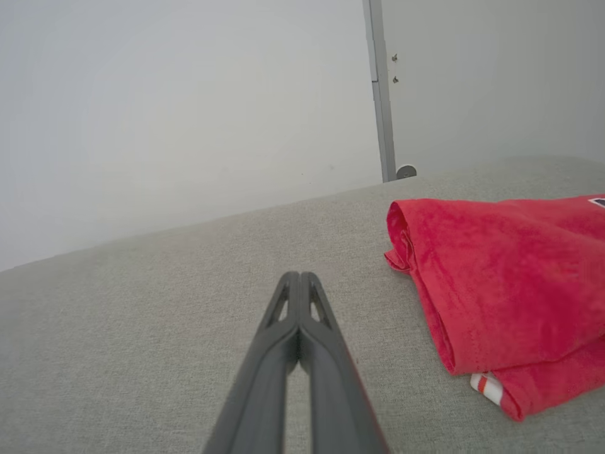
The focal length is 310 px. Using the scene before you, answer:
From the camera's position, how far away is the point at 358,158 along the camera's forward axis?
2.139 feet

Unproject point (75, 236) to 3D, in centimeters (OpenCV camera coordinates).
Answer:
(-60.7, 2.6, 79.7)

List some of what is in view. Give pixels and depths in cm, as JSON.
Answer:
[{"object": "folded red shirt", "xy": [522, 270], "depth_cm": 20.2}, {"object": "grey tabletop", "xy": [114, 315], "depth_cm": 31.8}]

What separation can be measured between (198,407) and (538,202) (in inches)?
11.98

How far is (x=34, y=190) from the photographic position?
71.8cm

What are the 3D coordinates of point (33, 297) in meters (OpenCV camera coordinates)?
(-0.370, 0.098, 0.404)

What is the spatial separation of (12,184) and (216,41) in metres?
0.620

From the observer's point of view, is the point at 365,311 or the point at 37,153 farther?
the point at 37,153

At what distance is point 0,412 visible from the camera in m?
0.254

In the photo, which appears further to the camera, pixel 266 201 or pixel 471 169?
pixel 266 201

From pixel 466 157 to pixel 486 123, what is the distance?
84 millimetres

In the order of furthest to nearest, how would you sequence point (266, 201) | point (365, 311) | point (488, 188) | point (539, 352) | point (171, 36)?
point (266, 201), point (171, 36), point (488, 188), point (365, 311), point (539, 352)

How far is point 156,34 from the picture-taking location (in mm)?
527

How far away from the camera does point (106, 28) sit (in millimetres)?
520

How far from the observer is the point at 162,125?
24.45 inches

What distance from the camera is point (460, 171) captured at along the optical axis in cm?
41.3

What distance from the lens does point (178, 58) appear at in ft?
1.802

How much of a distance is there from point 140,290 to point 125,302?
0.020 metres
